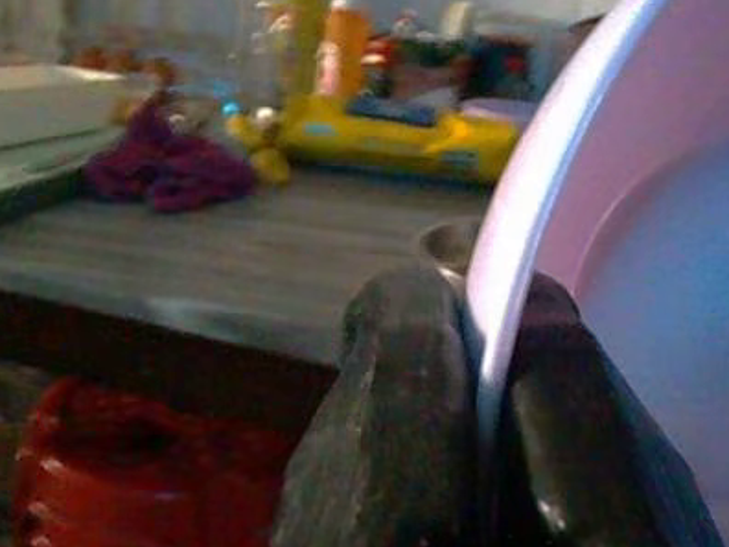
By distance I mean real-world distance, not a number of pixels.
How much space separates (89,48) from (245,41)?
23.8 centimetres

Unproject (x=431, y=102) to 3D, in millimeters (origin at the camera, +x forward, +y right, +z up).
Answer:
(863, 78, 198)

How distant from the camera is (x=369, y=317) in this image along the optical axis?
2.94 inches

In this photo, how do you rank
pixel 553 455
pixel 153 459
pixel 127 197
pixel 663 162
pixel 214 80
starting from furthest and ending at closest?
pixel 214 80
pixel 153 459
pixel 127 197
pixel 663 162
pixel 553 455

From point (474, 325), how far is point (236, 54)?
3.456ft

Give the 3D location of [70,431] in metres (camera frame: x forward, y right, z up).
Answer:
(0.881, -0.342, -0.185)

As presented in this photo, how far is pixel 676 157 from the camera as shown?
119 millimetres

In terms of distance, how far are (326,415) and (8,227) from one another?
1.766 ft

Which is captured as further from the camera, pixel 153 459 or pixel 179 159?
pixel 153 459

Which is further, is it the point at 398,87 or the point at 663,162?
the point at 398,87

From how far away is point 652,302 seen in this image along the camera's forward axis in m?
0.124

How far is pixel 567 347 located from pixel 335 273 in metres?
0.445

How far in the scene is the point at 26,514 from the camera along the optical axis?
2.836ft

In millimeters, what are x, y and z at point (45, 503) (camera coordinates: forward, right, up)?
(852, -360, -259)

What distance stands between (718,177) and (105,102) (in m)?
0.726

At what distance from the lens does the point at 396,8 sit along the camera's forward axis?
1038mm

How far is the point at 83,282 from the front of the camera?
1.543 ft

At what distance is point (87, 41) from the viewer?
114.8 cm

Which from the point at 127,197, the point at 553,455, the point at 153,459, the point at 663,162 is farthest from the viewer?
the point at 153,459

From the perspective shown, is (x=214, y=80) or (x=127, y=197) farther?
(x=214, y=80)

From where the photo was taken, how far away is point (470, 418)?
2.56 inches

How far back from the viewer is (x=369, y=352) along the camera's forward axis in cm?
6.9
